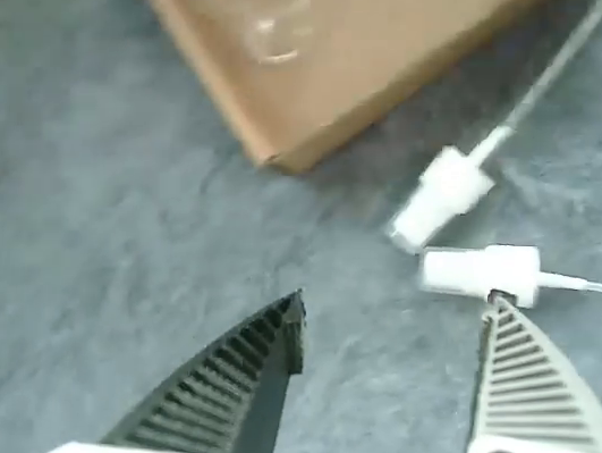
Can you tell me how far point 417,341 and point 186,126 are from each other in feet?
0.464

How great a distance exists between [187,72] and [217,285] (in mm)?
100

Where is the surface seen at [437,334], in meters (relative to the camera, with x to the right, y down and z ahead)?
(0.056, 0.044, 0.208)

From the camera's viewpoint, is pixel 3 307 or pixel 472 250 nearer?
pixel 472 250

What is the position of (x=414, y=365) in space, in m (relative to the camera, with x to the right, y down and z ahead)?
(0.047, 0.057, 0.211)

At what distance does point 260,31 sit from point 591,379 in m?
0.197

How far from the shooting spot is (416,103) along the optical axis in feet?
0.694

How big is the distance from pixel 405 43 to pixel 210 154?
0.322 ft

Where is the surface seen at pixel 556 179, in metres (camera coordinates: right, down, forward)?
(0.099, -0.018, 0.196)

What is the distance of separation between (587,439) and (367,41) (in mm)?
178

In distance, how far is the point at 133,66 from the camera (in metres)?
0.248

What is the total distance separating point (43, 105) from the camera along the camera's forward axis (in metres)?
0.263

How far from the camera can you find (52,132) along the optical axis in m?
0.261

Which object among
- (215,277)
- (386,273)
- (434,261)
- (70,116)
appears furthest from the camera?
(70,116)

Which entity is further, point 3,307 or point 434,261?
point 3,307

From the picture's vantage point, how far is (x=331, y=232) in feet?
0.724

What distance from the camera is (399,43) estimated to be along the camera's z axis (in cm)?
21.3

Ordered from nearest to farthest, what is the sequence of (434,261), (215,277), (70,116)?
(434,261), (215,277), (70,116)

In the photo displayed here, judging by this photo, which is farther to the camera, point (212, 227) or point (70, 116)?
point (70, 116)

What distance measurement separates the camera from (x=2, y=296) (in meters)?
0.269

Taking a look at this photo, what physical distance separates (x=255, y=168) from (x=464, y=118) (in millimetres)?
91

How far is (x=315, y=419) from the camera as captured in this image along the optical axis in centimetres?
22.3

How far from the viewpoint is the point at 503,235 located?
20.2 cm
